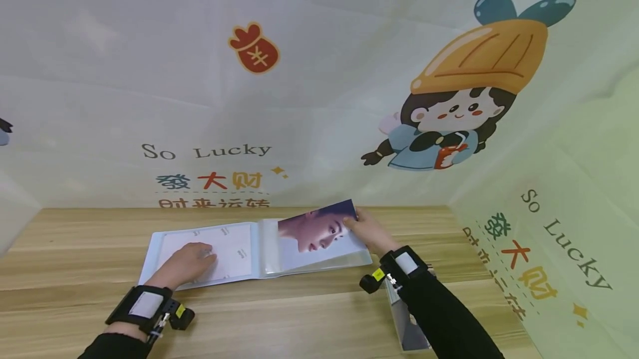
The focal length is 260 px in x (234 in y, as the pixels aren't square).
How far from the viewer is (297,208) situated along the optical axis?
0.672 m

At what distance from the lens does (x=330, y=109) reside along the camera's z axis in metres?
0.423

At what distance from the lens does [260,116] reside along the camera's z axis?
41.4cm

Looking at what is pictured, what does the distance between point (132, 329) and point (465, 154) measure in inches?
26.52

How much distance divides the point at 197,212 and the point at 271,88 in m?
0.428

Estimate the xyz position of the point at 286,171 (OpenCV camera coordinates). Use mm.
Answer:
(-87, -18, 556)

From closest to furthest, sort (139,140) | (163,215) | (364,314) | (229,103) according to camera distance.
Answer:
(229,103), (139,140), (364,314), (163,215)

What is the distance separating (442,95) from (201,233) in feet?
1.875

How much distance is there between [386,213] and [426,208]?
13.6 centimetres

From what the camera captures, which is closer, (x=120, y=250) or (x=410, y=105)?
(x=410, y=105)

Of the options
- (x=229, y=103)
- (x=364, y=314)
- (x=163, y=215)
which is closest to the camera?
(x=229, y=103)

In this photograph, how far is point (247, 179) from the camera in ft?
1.847

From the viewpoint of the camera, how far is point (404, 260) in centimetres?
41.6

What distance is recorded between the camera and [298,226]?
22.31 inches

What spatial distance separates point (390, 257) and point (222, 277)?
0.329 m

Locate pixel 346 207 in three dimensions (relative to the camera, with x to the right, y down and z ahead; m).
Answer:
(0.043, 0.071, 0.567)

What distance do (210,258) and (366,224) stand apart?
29.5 cm

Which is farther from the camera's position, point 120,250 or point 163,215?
point 163,215

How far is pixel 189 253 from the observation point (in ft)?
1.472

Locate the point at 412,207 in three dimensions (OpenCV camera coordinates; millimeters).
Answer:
(235, 90, 711)

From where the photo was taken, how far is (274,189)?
23.77 inches

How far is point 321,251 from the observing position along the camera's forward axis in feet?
1.689

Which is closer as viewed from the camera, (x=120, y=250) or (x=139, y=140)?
(x=139, y=140)
